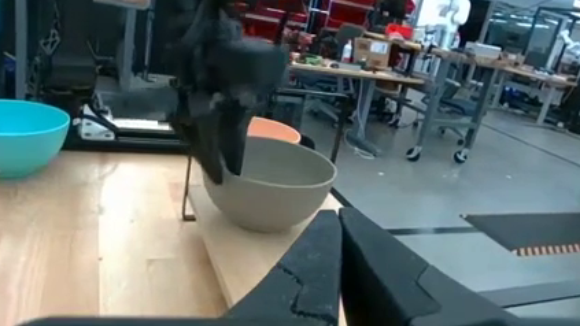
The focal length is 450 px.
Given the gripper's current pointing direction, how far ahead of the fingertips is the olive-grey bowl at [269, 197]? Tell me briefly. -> 0.282 meters along the approach axis.
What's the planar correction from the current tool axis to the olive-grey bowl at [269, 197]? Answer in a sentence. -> Move 0.032 meters to the left and 0.132 meters down.
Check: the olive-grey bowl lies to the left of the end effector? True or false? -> True.
